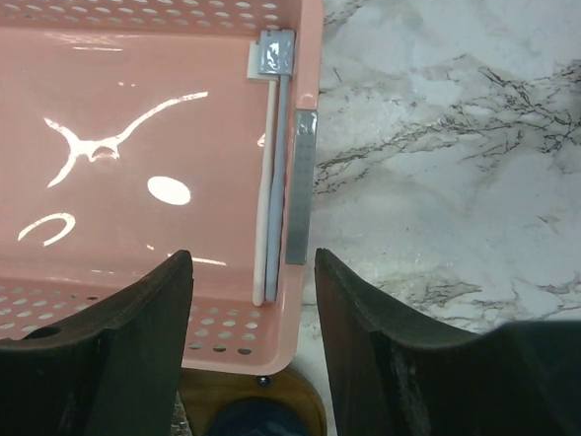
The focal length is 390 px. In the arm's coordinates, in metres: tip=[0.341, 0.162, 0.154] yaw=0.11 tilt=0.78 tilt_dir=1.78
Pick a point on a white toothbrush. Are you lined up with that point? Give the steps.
White toothbrush: pixel (263, 197)
Spot straight below the gripper: (277, 221)
Error right in the image ≈ -0.009 m
Error up in the image ≈ 0.016 m
Image right, in the arm's axes = (cos(yaw), sin(yaw)) = (cos(0.11), sin(0.11)) = (0.994, 0.110)
Image up, in the arm's axes = (-sin(yaw), cos(yaw)) = (-0.110, 0.994)
Move = error right × image right + error up × image up = -0.009 × (0.994, 0.110) + 0.016 × (-0.110, 0.994) = (-0.011, 0.015) m
Goal = tip + move = (0.341, 0.162) + (-0.011, 0.015) = (0.330, 0.177) m
Length of the move = √((-0.011)² + 0.015²) = 0.019 m
Lined up (within 0.02 m)? 0.019 < 0.02, so yes
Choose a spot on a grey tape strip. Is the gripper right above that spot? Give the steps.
Grey tape strip: pixel (297, 186)
Spot straight below the gripper: (277, 221)
Error right in the image ≈ 0.016 m
Error up in the image ≈ 0.025 m
Image right, in the arm's axes = (cos(yaw), sin(yaw)) = (cos(0.11), sin(0.11)) = (0.994, 0.110)
Image up, in the arm's axes = (-sin(yaw), cos(yaw)) = (-0.110, 0.994)
Move = error right × image right + error up × image up = 0.016 × (0.994, 0.110) + 0.025 × (-0.110, 0.994) = (0.013, 0.027) m
Goal = tip + move = (0.341, 0.162) + (0.013, 0.027) = (0.354, 0.189) m
Length of the move = √(0.013² + 0.027²) = 0.030 m
Lined up (within 0.02 m)? 0.030 ≥ 0.02, so no
